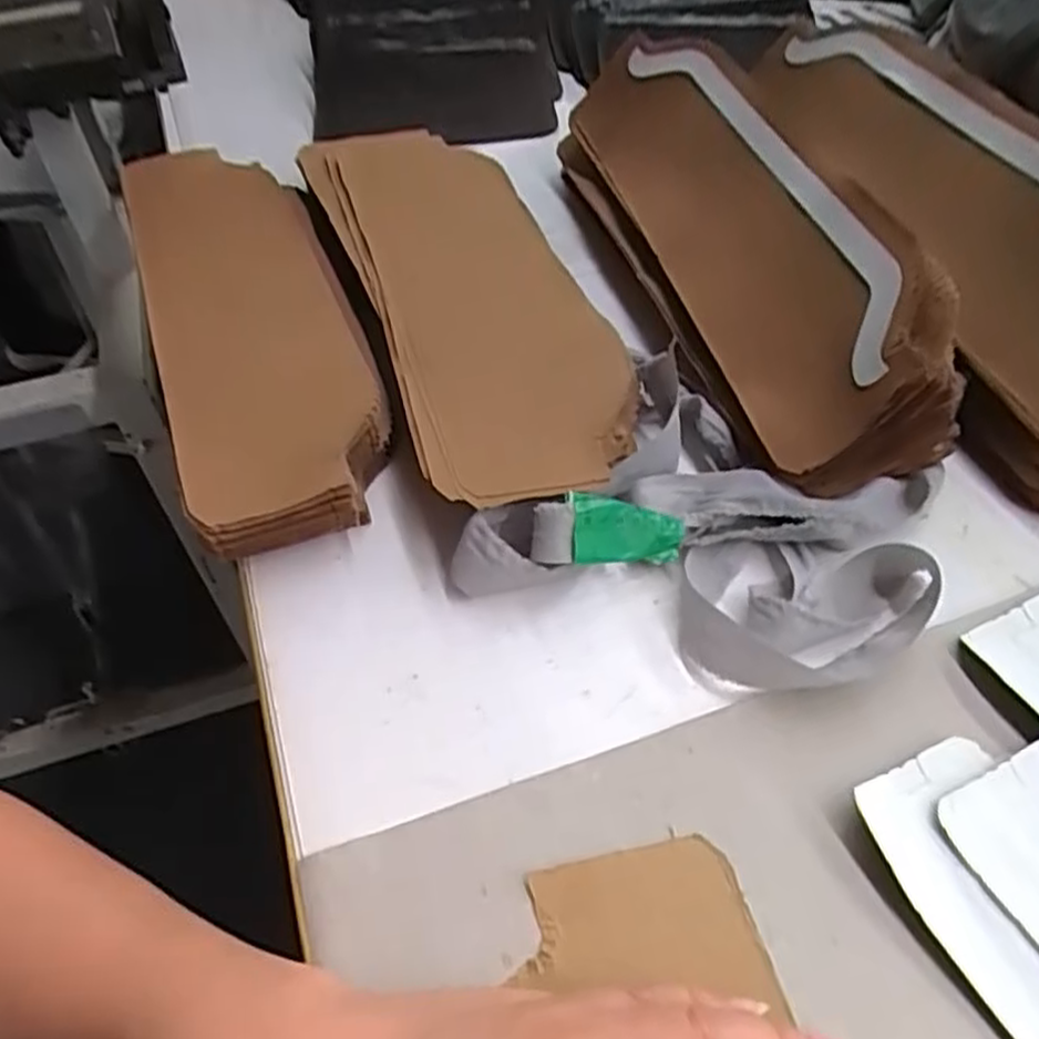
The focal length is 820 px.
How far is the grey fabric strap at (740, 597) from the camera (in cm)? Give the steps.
Edges: (478, 510), (886, 662)
True span ≈ 21.1 cm
Span in pixels = √((886 − 478)² + (662 − 510)²) = 435 px
Distance = focal length × true span / span in pixels = 820 × 21.1 / 435 = 39.8 cm
